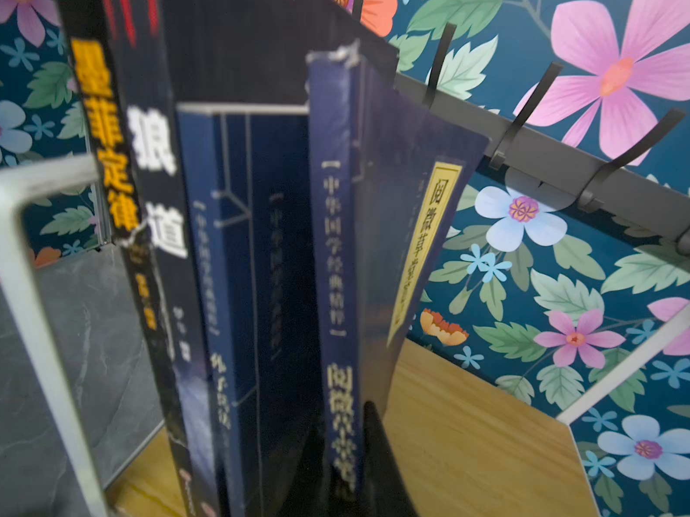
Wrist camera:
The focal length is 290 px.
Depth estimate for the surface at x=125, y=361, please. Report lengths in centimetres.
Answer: 39.1 cm.
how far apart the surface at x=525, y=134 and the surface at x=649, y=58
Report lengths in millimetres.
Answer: 100 mm.
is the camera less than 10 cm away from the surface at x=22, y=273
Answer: Yes.
